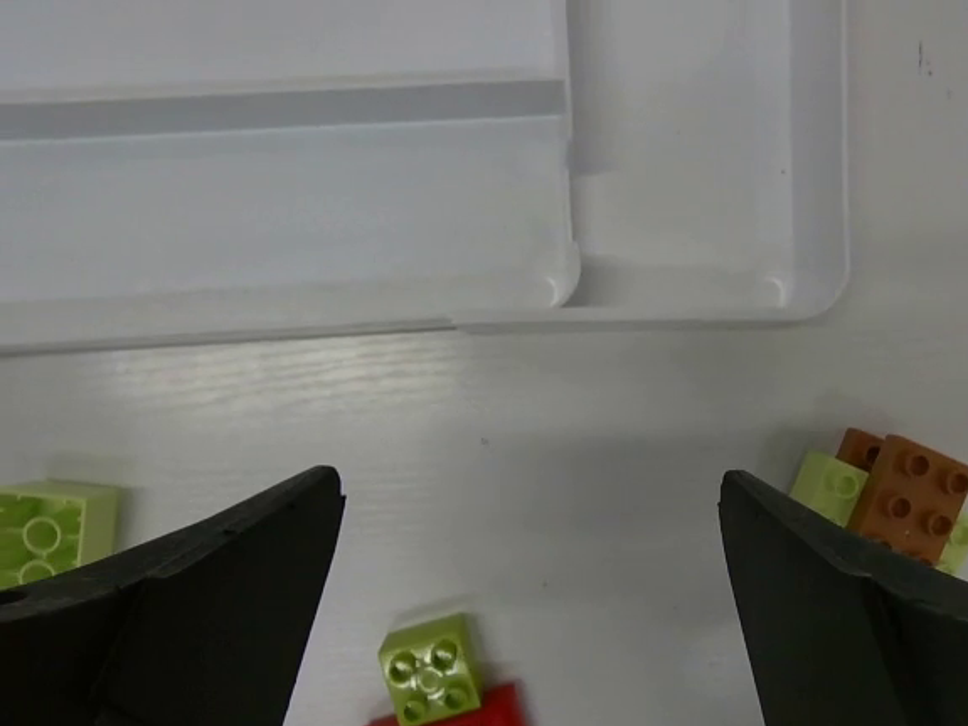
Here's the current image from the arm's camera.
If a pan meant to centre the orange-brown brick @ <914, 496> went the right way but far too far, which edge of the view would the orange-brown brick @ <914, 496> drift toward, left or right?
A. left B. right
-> A
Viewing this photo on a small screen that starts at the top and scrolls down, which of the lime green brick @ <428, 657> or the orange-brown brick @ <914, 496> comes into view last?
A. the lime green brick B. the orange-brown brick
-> A
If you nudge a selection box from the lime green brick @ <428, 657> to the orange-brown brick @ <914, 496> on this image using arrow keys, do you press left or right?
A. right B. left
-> A
